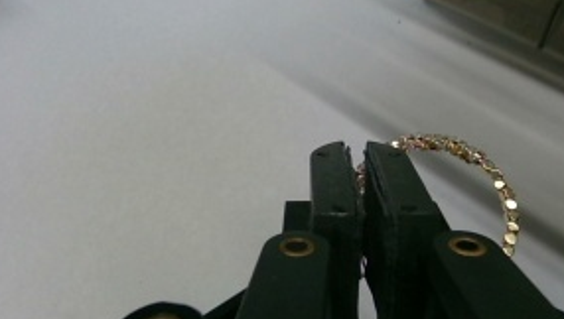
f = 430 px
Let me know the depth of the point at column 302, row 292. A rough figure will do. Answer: 61 millimeters
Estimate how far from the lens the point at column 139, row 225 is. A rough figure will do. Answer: 192 millimeters
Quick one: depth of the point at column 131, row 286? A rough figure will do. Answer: 179 millimeters
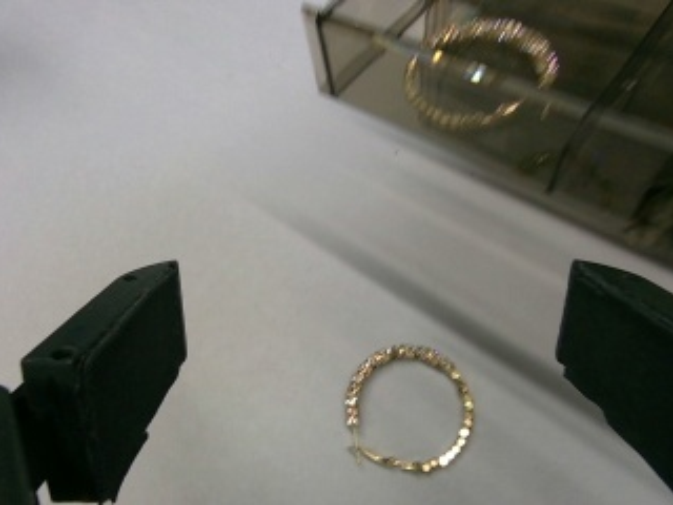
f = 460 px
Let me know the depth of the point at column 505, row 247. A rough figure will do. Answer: 189 millimeters
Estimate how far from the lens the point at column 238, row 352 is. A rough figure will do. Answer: 176 millimeters
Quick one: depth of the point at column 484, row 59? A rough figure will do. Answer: 154 millimeters
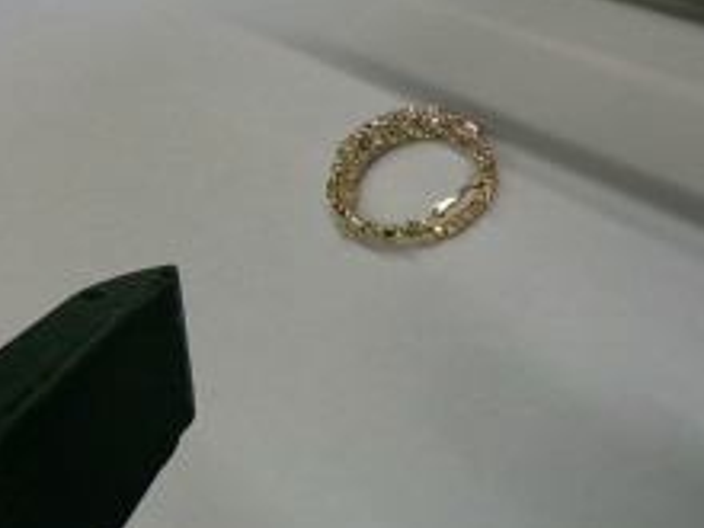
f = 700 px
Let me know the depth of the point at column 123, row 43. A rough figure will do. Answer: 277 millimeters
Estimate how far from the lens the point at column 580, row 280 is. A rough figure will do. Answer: 154 millimeters
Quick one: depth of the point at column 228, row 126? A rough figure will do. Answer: 227 millimeters
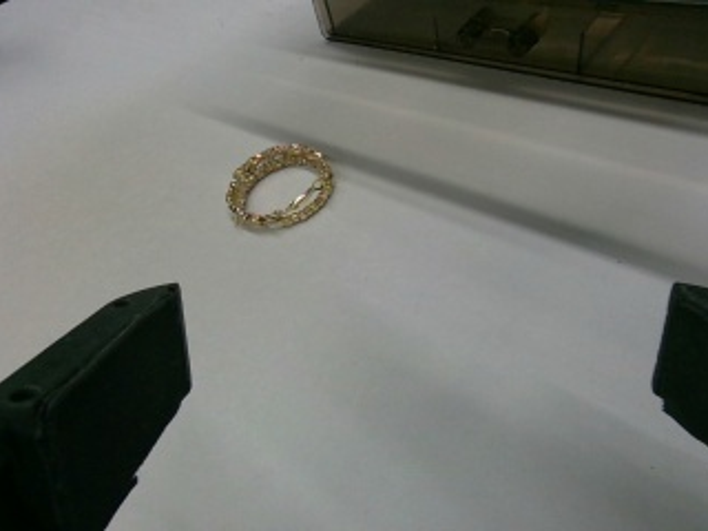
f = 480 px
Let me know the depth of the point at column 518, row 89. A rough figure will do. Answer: 213 millimeters
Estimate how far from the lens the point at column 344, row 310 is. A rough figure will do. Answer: 159 millimeters
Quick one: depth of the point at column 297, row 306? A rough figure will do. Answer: 164 millimeters
